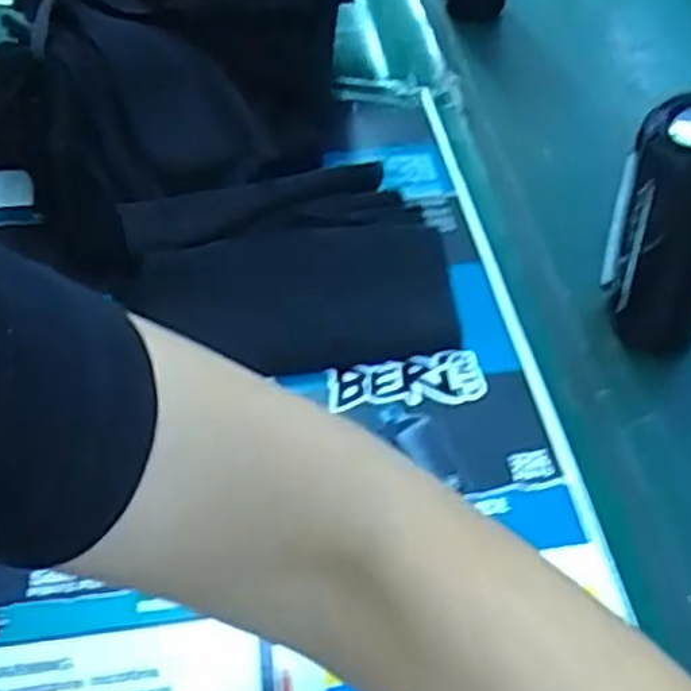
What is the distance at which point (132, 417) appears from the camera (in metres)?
0.219

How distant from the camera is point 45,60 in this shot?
0.460 m

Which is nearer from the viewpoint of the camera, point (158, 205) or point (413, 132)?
point (158, 205)

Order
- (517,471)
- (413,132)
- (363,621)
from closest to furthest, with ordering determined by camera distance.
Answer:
(363,621) < (517,471) < (413,132)

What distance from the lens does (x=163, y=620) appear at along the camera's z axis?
372 mm

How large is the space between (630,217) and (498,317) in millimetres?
96

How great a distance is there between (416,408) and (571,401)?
8.8cm

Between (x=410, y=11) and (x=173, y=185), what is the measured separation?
357 mm

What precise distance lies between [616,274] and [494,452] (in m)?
0.137

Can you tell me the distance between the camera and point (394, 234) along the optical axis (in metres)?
0.498

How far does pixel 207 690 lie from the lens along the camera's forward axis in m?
0.352

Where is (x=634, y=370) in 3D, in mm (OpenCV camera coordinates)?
(170, 15, 490)

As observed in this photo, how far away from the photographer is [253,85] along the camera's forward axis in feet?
1.838

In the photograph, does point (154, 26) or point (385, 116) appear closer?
point (154, 26)

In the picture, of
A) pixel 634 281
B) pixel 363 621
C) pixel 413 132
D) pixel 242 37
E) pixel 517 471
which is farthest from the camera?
pixel 413 132

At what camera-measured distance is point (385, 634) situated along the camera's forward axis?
256 mm

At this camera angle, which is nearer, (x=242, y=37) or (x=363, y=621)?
(x=363, y=621)

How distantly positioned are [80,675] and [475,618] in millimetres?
186

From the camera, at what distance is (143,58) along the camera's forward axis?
0.481 m

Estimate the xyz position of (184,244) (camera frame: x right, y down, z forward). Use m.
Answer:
(-0.091, -0.057, 0.491)

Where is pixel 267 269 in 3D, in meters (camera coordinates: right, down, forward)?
(-0.044, -0.044, 0.493)

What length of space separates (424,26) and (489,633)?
0.614 m

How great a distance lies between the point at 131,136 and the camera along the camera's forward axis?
481 millimetres
